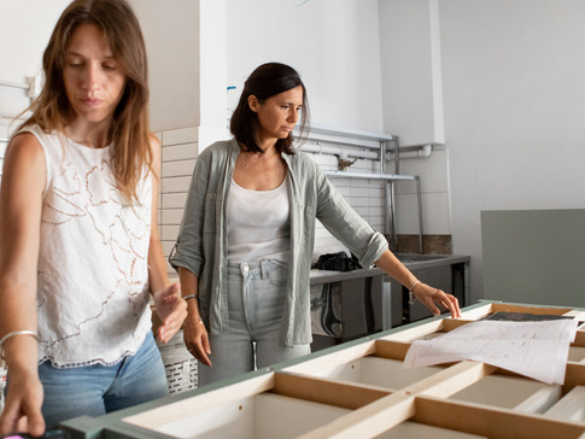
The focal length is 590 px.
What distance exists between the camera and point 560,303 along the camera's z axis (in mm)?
2742

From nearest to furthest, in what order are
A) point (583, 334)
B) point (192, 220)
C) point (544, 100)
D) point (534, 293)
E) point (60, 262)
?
point (60, 262) → point (583, 334) → point (192, 220) → point (534, 293) → point (544, 100)

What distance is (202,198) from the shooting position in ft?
4.85

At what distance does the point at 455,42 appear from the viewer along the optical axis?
4.01m

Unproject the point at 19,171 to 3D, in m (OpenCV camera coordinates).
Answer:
(-0.38, -0.07, 0.80)

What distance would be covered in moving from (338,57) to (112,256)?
3.11 m

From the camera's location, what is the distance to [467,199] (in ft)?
13.0

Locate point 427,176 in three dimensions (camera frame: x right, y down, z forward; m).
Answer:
(0.92, -0.29, 4.07)

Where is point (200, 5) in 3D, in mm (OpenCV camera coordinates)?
(-376, -878, 2362)

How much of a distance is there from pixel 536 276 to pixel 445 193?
1.23m

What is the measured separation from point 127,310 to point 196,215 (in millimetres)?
560

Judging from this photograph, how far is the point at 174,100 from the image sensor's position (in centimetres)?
247

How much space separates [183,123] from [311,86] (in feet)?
4.24

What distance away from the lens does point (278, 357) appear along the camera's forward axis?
1414 millimetres

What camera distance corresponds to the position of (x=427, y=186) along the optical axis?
4.07 metres

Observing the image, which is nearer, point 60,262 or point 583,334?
point 60,262

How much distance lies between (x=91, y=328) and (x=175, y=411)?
0.26 m

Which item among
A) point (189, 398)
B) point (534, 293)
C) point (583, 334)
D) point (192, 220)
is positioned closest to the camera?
point (189, 398)

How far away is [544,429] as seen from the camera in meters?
0.64

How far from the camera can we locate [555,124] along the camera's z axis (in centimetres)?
365

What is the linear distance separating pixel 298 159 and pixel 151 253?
60 cm

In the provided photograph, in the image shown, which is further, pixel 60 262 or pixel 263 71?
pixel 263 71

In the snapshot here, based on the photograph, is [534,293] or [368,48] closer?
[534,293]
